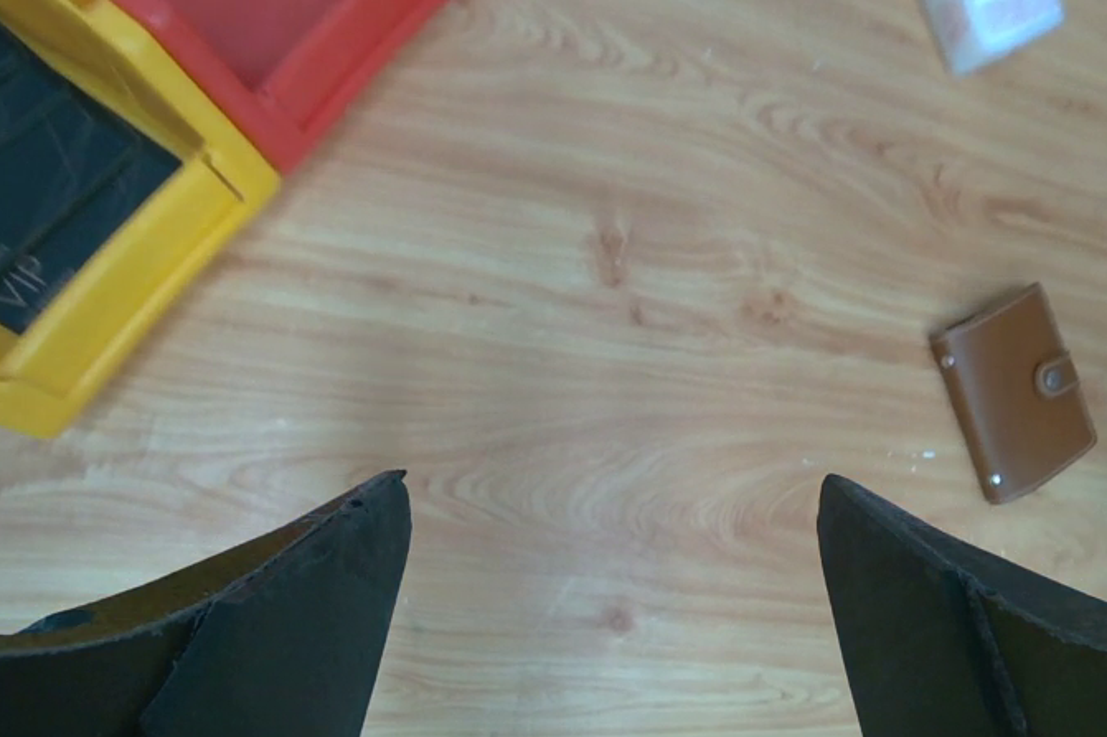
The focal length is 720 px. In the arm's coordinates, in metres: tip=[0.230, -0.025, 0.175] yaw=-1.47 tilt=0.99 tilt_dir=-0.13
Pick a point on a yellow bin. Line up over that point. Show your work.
Yellow bin: pixel (20, 380)
Spot straight below the gripper: (483, 465)
Error right in the picture ≈ -0.150 m
Error up in the picture ≈ 0.027 m
Picture right, in the arm's axes = (cos(yaw), sin(yaw)) = (cos(-1.47), sin(-1.47)) = (0.101, -0.995)
Picture up, in the arm's axes = (-sin(yaw), cos(yaw)) = (0.995, 0.101)
Move = error right × picture right + error up × picture up = -0.150 × (0.101, -0.995) + 0.027 × (0.995, 0.101) = (0.012, 0.152) m
Goal = tip + move = (0.230, -0.025) + (0.012, 0.152) = (0.242, 0.127) m
Length of the move = √(0.012² + 0.152²) = 0.152 m
Already lined up (within 0.02 m)? 0.152 ≥ 0.02, so no
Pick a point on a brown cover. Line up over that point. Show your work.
Brown cover: pixel (1005, 366)
Spot straight below the gripper: (483, 465)
Error right in the picture ≈ 0.283 m
Error up in the picture ≈ 0.056 m
Picture right, in the arm's axes = (cos(yaw), sin(yaw)) = (cos(-1.47), sin(-1.47)) = (0.101, -0.995)
Picture up, in the arm's axes = (-sin(yaw), cos(yaw)) = (0.995, 0.101)
Move = error right × picture right + error up × picture up = 0.283 × (0.101, -0.995) + 0.056 × (0.995, 0.101) = (0.084, -0.276) m
Goal = tip + move = (0.230, -0.025) + (0.084, -0.276) = (0.314, -0.301) m
Length of the move = √(0.084² + (-0.276)²) = 0.288 m
Already lined up (within 0.02 m)? 0.288 ≥ 0.02, so no
